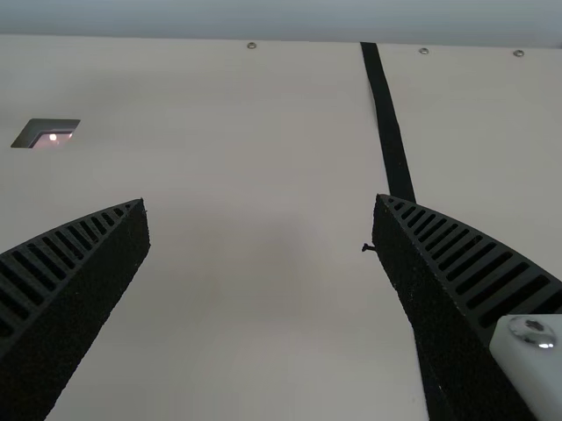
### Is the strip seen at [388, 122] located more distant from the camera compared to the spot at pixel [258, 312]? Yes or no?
Yes

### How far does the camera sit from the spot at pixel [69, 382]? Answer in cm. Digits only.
24.1

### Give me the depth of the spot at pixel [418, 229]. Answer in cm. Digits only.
9.8

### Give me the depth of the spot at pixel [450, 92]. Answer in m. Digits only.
0.448

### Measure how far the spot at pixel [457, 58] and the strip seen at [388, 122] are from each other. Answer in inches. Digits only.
7.7

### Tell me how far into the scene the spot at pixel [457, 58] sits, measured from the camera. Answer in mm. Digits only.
499

